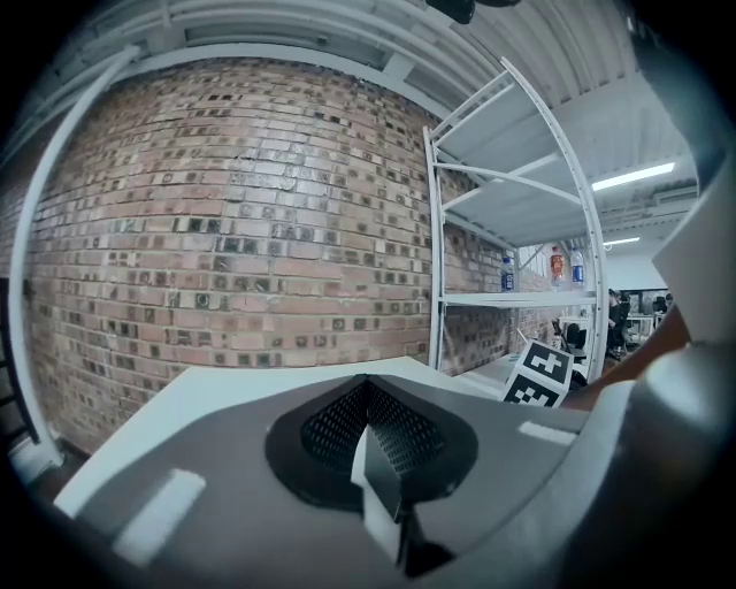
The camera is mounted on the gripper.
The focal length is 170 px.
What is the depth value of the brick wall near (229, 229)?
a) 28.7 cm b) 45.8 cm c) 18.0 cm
b
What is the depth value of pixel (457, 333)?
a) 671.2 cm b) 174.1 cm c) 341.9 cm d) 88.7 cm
d
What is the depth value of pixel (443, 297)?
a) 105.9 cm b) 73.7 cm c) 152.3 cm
b
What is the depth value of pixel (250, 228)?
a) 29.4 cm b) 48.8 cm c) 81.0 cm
b
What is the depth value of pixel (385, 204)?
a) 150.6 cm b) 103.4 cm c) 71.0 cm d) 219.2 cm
c
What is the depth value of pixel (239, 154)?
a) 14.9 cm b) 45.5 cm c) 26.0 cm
b
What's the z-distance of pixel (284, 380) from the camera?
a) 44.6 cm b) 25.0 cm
a
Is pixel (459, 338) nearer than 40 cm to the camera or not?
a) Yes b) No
b
